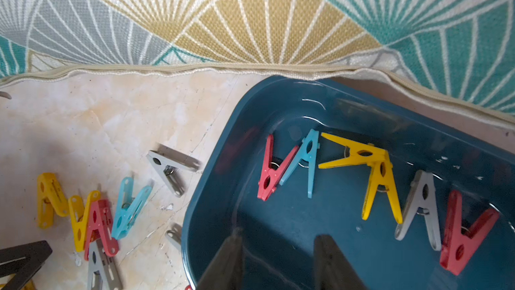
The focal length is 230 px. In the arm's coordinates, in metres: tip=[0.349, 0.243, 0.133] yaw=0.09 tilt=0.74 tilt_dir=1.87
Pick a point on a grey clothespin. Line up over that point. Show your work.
Grey clothespin: pixel (422, 185)
Where the gripper would land: (300, 220)
Gap right in the image: about 0.102 m
Gap up in the image: about 0.028 m
Image right, in the arm's axes = (cos(yaw), sin(yaw)) = (cos(0.09), sin(0.09)) = (0.996, 0.090)
Image up, in the arm's axes = (-sin(yaw), cos(yaw)) = (-0.090, 0.996)
Move = gap right * image right + gap up * image up = 0.102 * (0.996, 0.090) + 0.028 * (-0.090, 0.996) = (0.099, 0.037) m
New position = tip + move = (0.349, 0.243) + (0.099, 0.037) = (0.448, 0.280) m
Length of the move = sqrt(0.099^2 + 0.037^2) = 0.106 m
Lined up before the move (within 0.02 m)? 0.106 >= 0.02, so no
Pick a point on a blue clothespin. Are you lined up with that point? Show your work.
Blue clothespin: pixel (306, 154)
Where the gripper would land: (300, 220)
Gap right in the image: about 0.008 m
Gap up in the image: about 0.054 m
Image right, in the arm's axes = (cos(yaw), sin(yaw)) = (cos(0.09), sin(0.09)) = (0.996, 0.090)
Image up, in the arm's axes = (-sin(yaw), cos(yaw)) = (-0.090, 0.996)
Move = gap right * image right + gap up * image up = 0.008 * (0.996, 0.090) + 0.054 * (-0.090, 0.996) = (0.003, 0.055) m
New position = tip + move = (0.349, 0.243) + (0.003, 0.055) = (0.352, 0.298) m
Length of the move = sqrt(0.003^2 + 0.055^2) = 0.055 m
Lined up (within 0.02 m)? 0.055 >= 0.02, so no
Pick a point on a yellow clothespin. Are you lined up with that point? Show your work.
Yellow clothespin: pixel (52, 202)
Where the gripper would land: (300, 220)
Gap right in the image: about -0.283 m
Gap up in the image: about 0.009 m
Image right, in the arm's axes = (cos(yaw), sin(yaw)) = (cos(0.09), sin(0.09)) = (0.996, 0.090)
Image up, in the arm's axes = (-sin(yaw), cos(yaw)) = (-0.090, 0.996)
Move = gap right * image right + gap up * image up = -0.283 * (0.996, 0.090) + 0.009 * (-0.090, 0.996) = (-0.283, -0.017) m
New position = tip + move = (0.349, 0.243) + (-0.283, -0.017) = (0.066, 0.226) m
Length of the move = sqrt((-0.283)^2 + (-0.017)^2) = 0.284 m
Lined up (within 0.02 m)? 0.284 >= 0.02, so no
